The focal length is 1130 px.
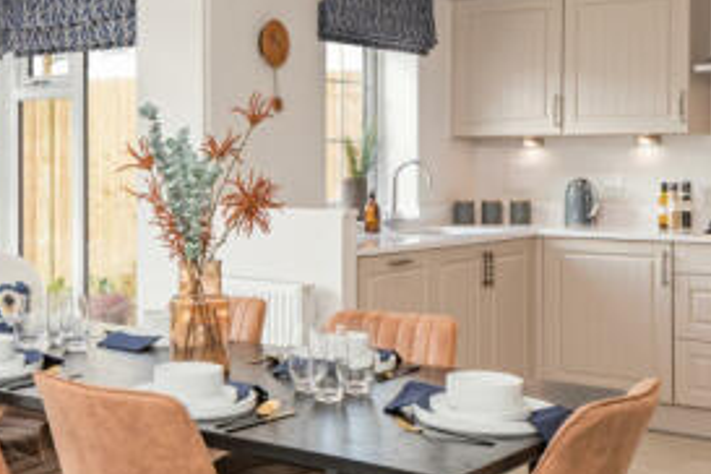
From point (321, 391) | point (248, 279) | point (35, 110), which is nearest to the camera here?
point (321, 391)

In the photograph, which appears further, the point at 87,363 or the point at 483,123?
the point at 483,123

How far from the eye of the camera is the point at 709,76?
5.87m

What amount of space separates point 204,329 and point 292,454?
73 cm

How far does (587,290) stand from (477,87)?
1.29 metres

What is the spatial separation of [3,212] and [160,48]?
133 centimetres

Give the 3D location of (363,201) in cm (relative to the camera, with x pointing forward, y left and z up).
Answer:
(535, -3, 16)

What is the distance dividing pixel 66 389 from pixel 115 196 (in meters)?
3.34

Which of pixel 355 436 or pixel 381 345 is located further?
pixel 381 345

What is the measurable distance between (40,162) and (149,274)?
97cm

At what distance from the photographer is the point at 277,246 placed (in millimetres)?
4533

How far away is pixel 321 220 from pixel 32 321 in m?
1.70

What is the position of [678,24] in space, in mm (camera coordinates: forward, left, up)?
(5668, -1528, 1018)

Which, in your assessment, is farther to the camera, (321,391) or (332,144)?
(332,144)

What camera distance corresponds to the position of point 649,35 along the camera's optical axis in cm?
574

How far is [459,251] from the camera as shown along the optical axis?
5.26 metres

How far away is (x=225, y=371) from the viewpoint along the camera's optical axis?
2440mm

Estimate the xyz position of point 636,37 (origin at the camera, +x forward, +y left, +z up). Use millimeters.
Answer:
(5776, -1361, 978)

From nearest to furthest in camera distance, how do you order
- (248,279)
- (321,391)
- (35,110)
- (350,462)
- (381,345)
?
(350,462)
(321,391)
(381,345)
(248,279)
(35,110)

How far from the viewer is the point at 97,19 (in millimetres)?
4965

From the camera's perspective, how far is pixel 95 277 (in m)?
5.30

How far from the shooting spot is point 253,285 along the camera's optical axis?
450cm

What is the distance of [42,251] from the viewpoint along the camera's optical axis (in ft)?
17.8
